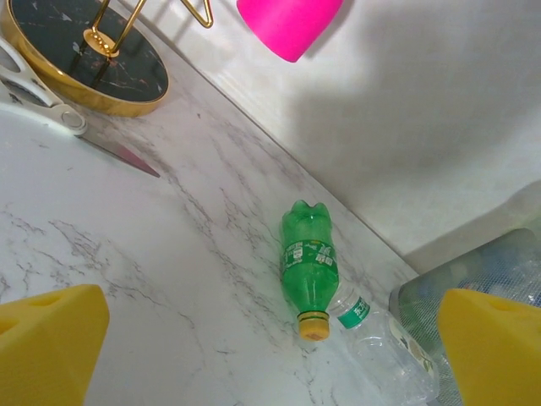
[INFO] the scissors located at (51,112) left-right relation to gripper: Left.
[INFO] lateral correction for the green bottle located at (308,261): Right.
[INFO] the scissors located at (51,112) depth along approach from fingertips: 19.4 cm.
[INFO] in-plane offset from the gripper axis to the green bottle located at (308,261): 3.7 cm right, then 15.3 cm down.
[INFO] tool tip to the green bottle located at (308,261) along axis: 20.3 cm.
